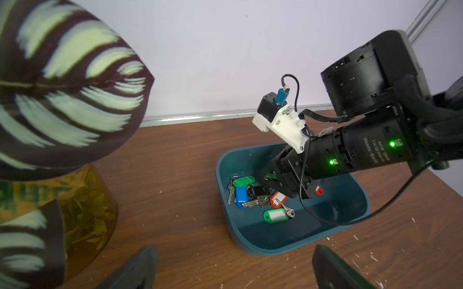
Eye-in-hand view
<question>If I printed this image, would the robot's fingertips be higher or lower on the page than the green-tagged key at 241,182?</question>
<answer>lower</answer>
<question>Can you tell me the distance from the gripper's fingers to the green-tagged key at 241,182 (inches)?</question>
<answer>8.7</answer>
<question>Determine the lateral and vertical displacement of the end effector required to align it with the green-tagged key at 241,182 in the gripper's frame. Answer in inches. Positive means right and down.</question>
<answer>[0.8, 3.8]</answer>
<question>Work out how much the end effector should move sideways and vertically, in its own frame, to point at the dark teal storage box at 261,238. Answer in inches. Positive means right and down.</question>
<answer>[1.9, 5.7]</answer>
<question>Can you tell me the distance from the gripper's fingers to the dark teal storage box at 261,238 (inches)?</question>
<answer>7.7</answer>
